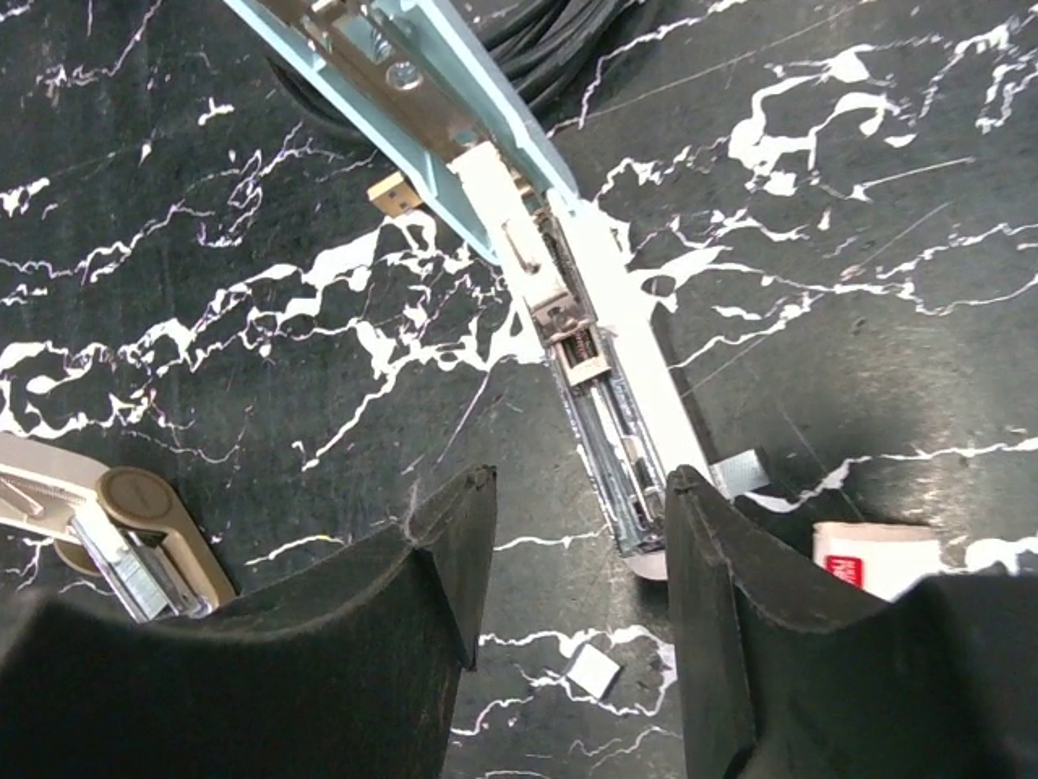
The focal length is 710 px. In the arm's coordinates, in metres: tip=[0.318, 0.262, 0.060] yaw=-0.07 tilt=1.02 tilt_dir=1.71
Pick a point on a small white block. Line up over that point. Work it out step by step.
Small white block: at (594, 669)
Spot straight below the gripper: (618, 478)
Offset right in the picture ≈ -0.013 m
Offset up in the picture ≈ -0.052 m
Picture right, in the arm's axes = (cos(yaw), sin(yaw)) = (cos(-0.07), sin(-0.07)) = (0.998, -0.070)
Picture up, in the arm's axes = (-sin(yaw), cos(yaw)) = (0.070, 0.998)
Move = offset right · picture right + offset up · picture up = -0.013 · (0.998, -0.070) + (-0.052) · (0.070, 0.998) = (-0.017, -0.051) m
New position = tip + move = (0.318, 0.262) + (-0.017, -0.051) = (0.301, 0.211) m
Length of the move = √((-0.017)² + (-0.051)²) = 0.054 m
Lined up before the move (within 0.02 m)? 0.054 ≥ 0.02, so no
